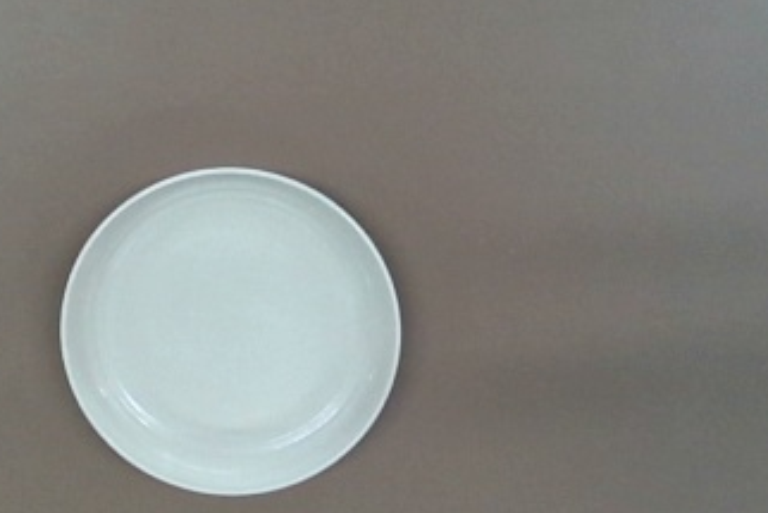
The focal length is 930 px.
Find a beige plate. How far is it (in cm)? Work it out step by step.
Pixel: (232, 330)
Endpoints: (60, 331), (401, 331)
Size in pixels = 401 - 60 = 341 px
Real size ≈ 19.9 cm
Distance from the camera = focal length * real size / size in pixels = 930 * 19.9 / 341 = 54.3 cm
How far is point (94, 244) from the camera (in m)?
0.528
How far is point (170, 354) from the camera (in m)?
0.563
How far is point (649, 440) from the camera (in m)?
0.572
